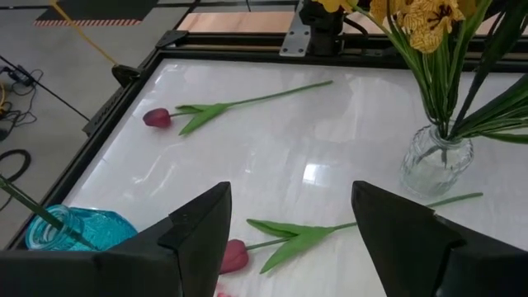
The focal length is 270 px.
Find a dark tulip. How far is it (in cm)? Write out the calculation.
Pixel: (235, 260)
Endpoints: (232, 271), (240, 241)
Apparent span = √((240 − 232)² + (271 − 241)²) = 31 px
Physical span ≈ 3.6 cm
Distance from the camera = focal length × physical span ÷ apparent span = 270 × 3.6 ÷ 31 = 31.4 cm
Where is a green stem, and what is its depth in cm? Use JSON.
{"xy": [473, 195], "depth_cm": 32.4}
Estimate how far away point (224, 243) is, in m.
0.096
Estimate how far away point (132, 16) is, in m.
2.757
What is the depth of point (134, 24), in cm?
265.7
